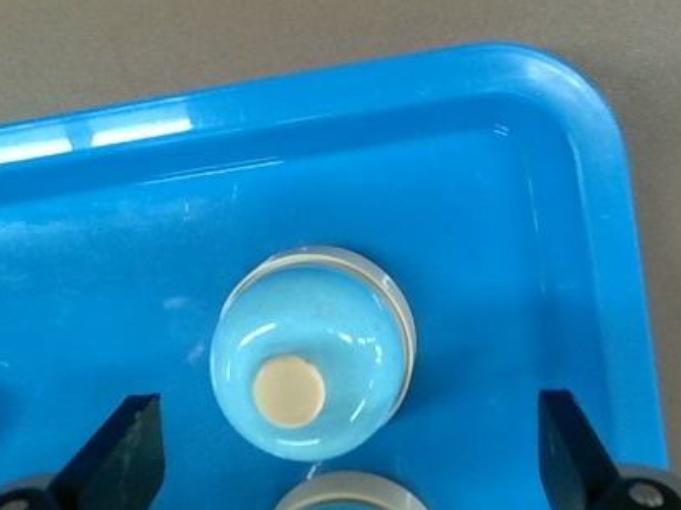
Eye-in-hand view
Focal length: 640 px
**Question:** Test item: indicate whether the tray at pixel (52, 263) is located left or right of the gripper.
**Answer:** left

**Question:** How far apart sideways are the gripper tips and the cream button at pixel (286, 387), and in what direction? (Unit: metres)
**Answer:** left: 0.018m

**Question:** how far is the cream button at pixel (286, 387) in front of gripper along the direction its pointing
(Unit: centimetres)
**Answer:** 0.8cm

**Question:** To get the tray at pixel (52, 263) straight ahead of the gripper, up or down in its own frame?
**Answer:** up

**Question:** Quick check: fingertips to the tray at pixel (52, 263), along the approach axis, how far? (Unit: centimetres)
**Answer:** 6.1cm

